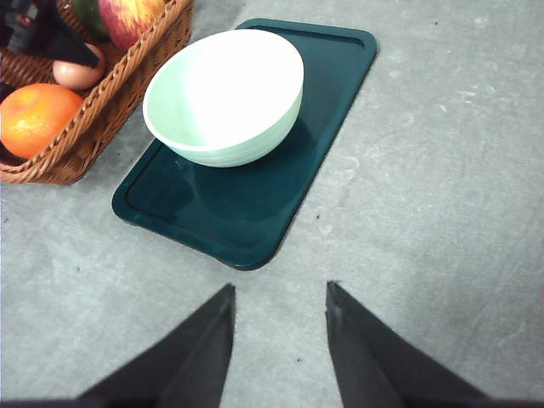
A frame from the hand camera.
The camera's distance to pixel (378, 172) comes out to 31.3 cm.
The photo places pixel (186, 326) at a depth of 9.4 cm.
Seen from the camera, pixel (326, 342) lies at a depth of 25.6 cm.
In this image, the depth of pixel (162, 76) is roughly 33.6 cm.
